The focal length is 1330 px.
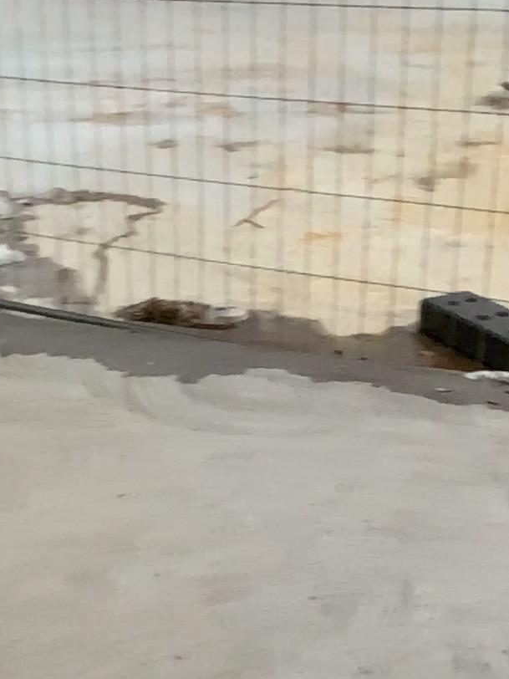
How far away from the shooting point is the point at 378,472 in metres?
3.51

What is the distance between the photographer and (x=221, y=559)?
3.02m

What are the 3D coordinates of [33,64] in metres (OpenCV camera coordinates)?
(-0.79, -0.98, 4.83)

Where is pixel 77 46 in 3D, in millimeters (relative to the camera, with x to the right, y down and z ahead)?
(-623, -1024, 4747)

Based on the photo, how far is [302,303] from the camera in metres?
4.66

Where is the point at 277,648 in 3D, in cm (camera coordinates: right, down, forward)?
(5, 62, 263)

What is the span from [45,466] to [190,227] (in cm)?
138

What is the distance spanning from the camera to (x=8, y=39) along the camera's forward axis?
15.9ft

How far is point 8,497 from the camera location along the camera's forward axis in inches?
135

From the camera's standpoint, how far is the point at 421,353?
442 cm

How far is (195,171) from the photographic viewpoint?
4.66m

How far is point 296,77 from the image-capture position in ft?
14.4

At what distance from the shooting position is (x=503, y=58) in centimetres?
403
